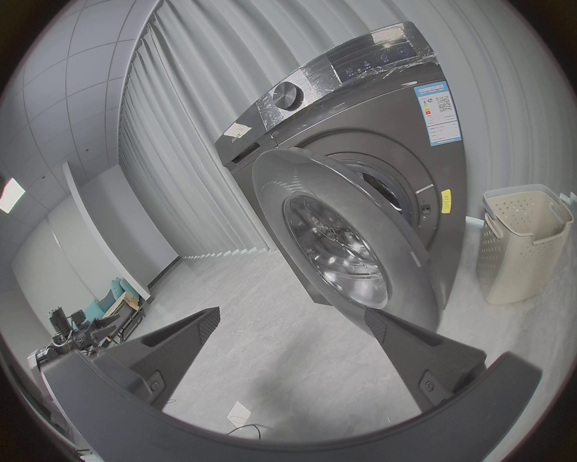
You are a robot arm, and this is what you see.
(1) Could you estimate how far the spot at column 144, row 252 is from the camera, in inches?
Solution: About 106.4 inches from the camera.
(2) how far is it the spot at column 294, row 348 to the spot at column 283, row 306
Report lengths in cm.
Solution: They're about 27.7 centimetres apart.
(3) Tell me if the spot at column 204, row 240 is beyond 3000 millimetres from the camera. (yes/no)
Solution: no
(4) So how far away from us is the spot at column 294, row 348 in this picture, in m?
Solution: Depth: 0.611 metres.
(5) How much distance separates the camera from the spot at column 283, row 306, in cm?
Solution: Close to 86.6 centimetres.
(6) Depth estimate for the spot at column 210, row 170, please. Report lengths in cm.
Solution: 123.4 centimetres from the camera.
